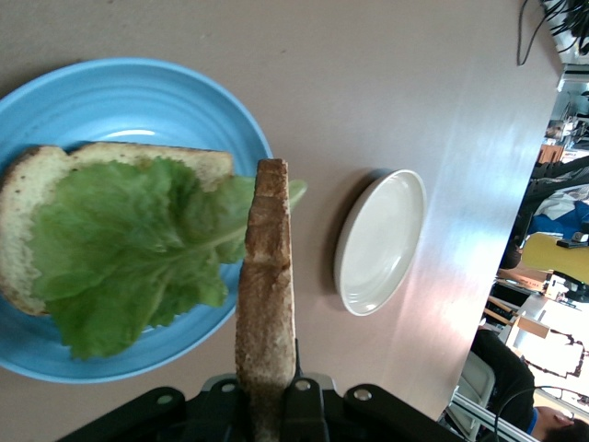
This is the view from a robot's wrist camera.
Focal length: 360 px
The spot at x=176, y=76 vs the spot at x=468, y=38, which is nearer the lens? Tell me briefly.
the spot at x=176, y=76
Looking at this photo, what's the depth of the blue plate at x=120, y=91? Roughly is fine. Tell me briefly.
Depth: 19 centimeters.
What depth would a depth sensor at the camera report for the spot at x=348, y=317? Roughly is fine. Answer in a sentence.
The camera is 50 centimeters from the spot at x=348, y=317.
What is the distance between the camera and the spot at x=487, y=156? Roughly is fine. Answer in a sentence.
The spot at x=487, y=156 sits about 76 centimeters away.
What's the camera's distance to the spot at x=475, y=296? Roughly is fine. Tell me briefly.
111 centimeters from the camera.
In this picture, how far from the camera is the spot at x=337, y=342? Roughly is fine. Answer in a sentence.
Its depth is about 50 centimeters.
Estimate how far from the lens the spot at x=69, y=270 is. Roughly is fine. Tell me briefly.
Looks like 18 centimeters.
